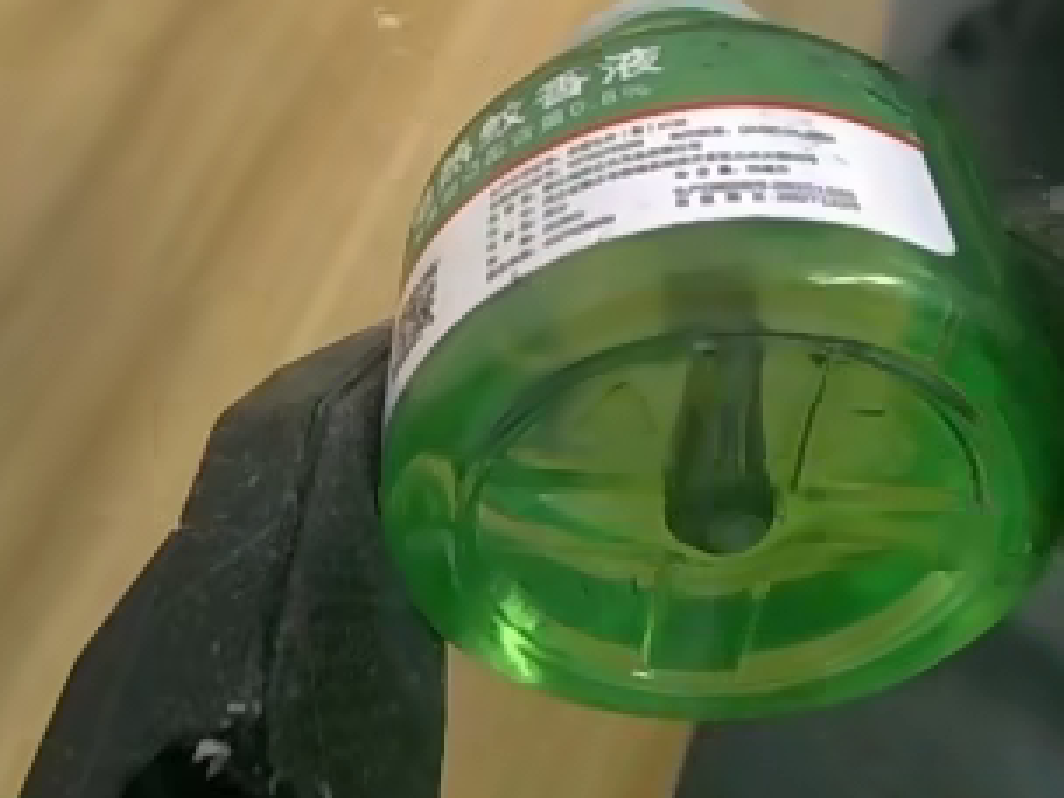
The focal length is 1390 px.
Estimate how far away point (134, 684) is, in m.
0.065
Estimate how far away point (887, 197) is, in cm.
8.1
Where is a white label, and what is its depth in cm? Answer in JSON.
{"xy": [691, 145], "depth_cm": 8.3}
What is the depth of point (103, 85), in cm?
29.6
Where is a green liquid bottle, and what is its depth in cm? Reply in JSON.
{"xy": [705, 369], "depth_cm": 7.9}
